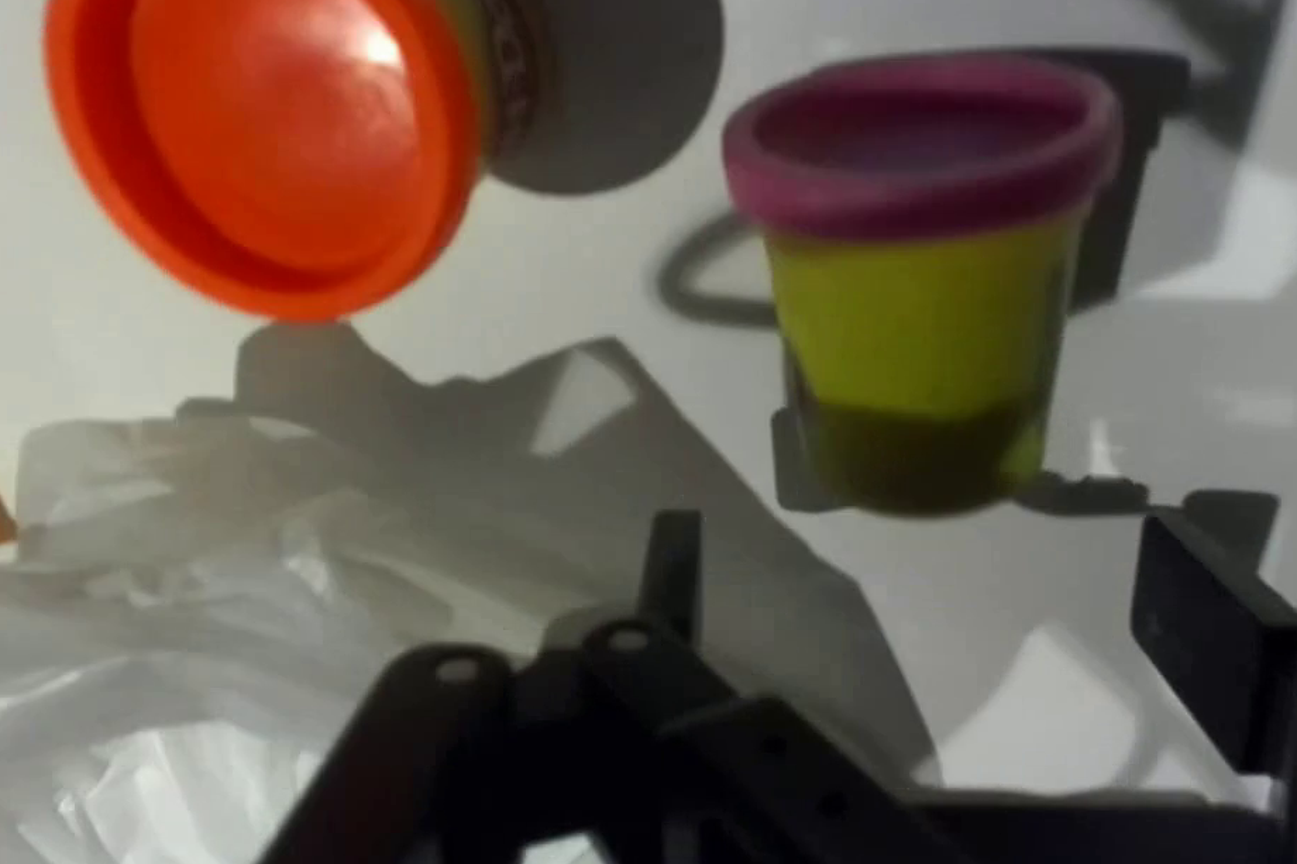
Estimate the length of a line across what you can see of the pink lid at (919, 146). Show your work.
Actual span ≈ 4.7 cm
Opposite edges: (726, 161), (1121, 132)
Apparent span = √((1121 - 726)² + (161 - 132)²) = 396 px
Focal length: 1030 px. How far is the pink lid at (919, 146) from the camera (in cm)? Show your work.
Distance from the camera = focal length × actual span / apparent span = 1030 × 4.7 / 396 = 12.2 cm
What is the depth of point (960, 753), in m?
0.224
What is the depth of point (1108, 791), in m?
0.222
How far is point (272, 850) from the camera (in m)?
0.087
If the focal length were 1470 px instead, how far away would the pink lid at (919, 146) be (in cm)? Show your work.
Distance from the camera = focal length × actual span / apparent span = 1470 × 4.7 / 396 = 17.4 cm
